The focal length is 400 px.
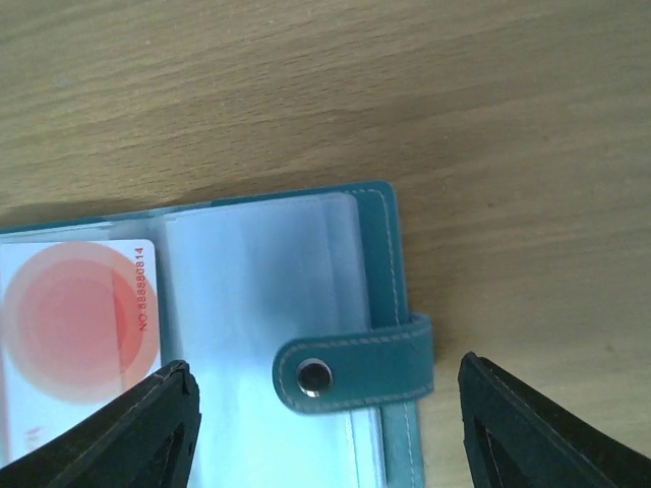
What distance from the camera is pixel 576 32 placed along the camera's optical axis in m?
0.112

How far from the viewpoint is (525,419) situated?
0.221 ft

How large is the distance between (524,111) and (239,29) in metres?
0.092

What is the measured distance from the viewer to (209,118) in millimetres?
132

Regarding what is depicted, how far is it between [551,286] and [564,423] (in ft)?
0.211

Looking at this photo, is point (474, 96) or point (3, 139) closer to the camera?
point (474, 96)

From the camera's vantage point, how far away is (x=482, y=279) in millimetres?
121

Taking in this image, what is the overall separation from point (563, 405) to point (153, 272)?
0.132 m

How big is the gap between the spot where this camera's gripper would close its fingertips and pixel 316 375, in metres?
0.013

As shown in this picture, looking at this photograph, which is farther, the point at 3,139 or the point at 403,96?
the point at 3,139

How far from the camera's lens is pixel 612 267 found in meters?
0.114

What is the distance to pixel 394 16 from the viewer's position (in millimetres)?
120

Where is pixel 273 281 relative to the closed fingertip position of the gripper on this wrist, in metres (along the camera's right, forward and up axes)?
(-0.017, 0.023, 0.022)

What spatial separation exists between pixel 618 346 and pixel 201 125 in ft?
0.479

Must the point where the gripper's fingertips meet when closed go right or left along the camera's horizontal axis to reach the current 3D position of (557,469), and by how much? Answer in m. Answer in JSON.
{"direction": "right", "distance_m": 0.034}

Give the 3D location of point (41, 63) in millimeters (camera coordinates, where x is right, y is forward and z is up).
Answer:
(-102, 141, 65)

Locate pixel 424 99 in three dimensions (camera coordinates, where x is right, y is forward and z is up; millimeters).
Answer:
(30, 120, 44)

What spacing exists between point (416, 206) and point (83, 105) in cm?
12.1

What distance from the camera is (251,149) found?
13.0cm

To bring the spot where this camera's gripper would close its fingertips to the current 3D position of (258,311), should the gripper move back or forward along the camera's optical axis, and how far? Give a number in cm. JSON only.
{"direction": "forward", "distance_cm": 2.4}

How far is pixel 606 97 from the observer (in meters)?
0.112

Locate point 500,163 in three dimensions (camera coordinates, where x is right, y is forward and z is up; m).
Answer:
(0.052, 0.118, 0.025)

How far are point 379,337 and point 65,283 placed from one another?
102 millimetres

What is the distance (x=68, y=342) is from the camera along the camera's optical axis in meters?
0.129
